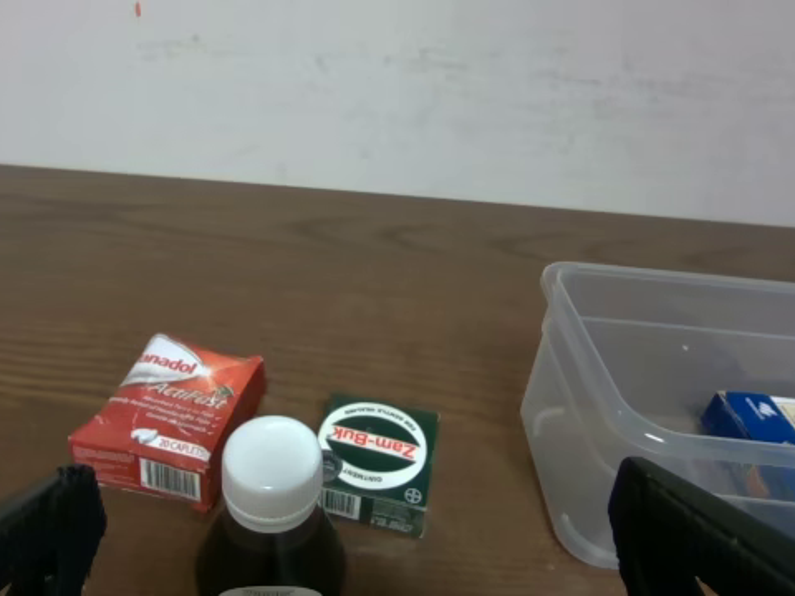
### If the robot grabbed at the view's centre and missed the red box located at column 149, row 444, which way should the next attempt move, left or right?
left

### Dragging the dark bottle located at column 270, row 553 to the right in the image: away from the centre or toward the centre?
toward the centre

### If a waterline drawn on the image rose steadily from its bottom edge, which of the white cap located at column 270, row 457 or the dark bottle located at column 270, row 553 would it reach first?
the dark bottle

